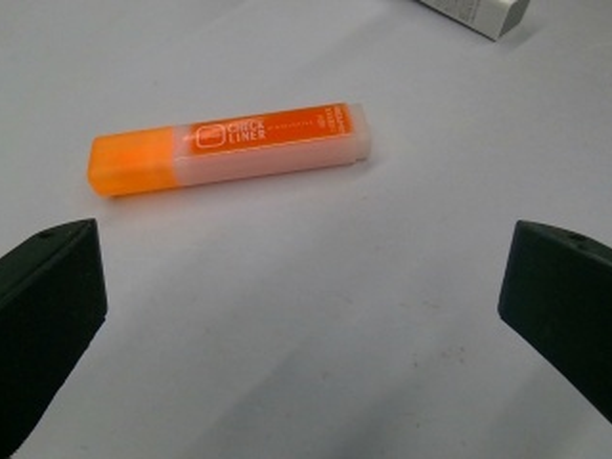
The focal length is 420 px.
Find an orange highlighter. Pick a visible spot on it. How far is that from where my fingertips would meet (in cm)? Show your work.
Where the fingertips would meet: pixel (307, 257), depth ~ 11.4 cm
Orange highlighter: pixel (186, 155), depth ~ 16.9 cm
Forward = object depth - fingertip depth = 16.9 - 11.4 = 5.5 cm
Right of the fingertips ~ -4.4 cm
Down from the fingertips ~ -3.8 cm
Distance = sqrt(forward**2 + right**2 + down**2) = sqrt(5.5**2 + (-4.4)**2 + (-3.8)**2) = 8.0 cm
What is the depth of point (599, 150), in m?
0.164
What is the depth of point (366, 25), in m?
0.223
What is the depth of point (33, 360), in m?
0.066
